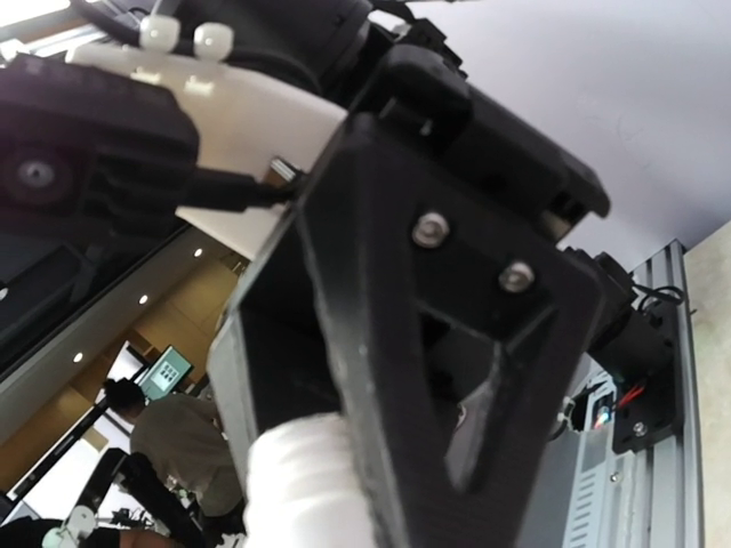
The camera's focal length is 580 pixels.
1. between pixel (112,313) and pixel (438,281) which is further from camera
Pixel (112,313).
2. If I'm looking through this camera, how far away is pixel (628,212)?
About 68.8 cm.
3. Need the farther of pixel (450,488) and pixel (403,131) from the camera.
Pixel (403,131).
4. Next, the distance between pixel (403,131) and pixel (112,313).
About 466.4 cm.
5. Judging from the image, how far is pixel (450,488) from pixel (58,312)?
About 466.6 cm.
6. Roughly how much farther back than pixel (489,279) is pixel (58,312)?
About 401.5 cm.
